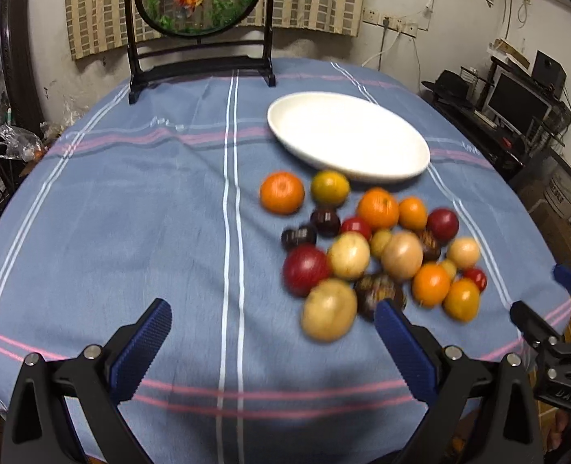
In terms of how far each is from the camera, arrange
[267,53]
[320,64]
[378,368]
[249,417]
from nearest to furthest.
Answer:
[249,417]
[378,368]
[267,53]
[320,64]

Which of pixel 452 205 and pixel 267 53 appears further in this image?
pixel 267 53

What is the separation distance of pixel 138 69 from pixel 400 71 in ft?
4.343

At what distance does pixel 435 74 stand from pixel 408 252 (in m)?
1.561

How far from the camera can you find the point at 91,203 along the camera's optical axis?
242 millimetres

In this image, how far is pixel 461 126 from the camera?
0.914 metres

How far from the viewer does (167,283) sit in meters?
0.193

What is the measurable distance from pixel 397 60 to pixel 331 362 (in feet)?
4.925

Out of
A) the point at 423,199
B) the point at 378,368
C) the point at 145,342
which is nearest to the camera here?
the point at 145,342

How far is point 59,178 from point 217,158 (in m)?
0.267

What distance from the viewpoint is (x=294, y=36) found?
0.951 m

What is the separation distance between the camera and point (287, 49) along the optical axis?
1.008m

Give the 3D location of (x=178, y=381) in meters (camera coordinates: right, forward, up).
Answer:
(-0.073, 0.141, -0.105)

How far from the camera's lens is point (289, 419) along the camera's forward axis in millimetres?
130

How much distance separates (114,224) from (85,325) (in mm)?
116

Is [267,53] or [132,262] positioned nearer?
[132,262]

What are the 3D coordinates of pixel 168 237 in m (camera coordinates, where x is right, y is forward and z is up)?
(-0.114, 0.226, -0.005)

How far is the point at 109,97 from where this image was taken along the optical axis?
452 mm

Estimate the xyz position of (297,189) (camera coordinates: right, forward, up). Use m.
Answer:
(0.012, 0.247, 0.042)

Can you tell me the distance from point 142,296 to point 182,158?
0.181 m

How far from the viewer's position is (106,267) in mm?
193

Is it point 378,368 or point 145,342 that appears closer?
point 145,342

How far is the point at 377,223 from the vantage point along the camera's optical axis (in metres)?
0.236
